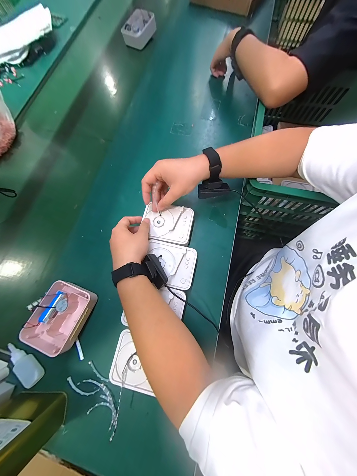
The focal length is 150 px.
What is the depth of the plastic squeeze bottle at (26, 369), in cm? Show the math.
Opposite edges: (8, 344), (37, 382)
Real size ~ 10.6 cm
Apparent size = sqrt((37 - 8)**2 + (382 - 344)**2) = 48 px
Depth = focal length * real size / apparent size = 150 * 10.6 / 48 = 33.1 cm
